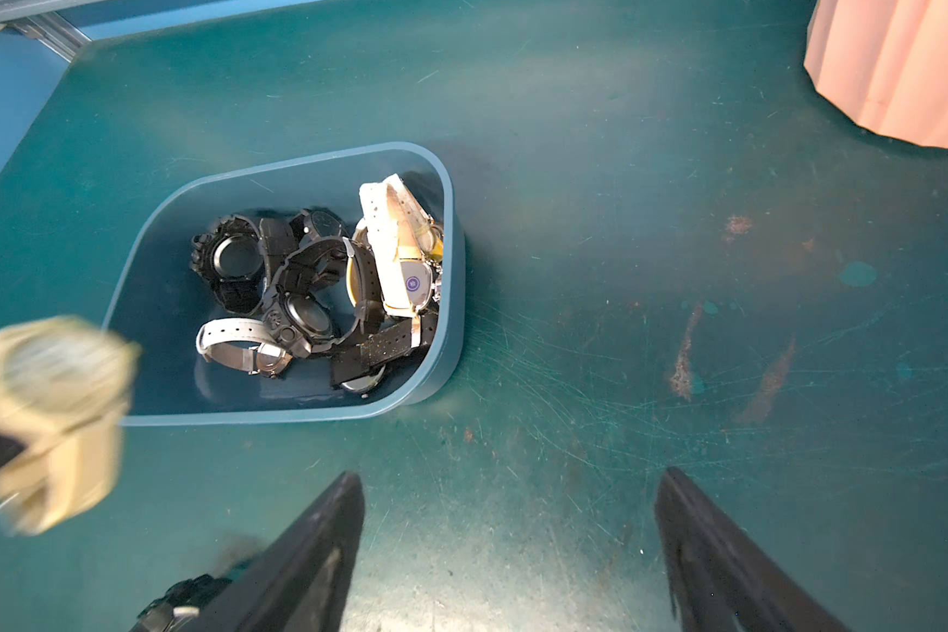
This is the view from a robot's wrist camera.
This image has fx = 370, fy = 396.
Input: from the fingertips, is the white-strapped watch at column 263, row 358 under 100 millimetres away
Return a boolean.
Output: false
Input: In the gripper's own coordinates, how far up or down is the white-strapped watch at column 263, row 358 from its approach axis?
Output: down: 68 millimetres
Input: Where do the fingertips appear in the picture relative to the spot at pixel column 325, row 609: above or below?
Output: above
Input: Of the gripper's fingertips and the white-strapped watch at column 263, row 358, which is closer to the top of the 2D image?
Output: the white-strapped watch at column 263, row 358
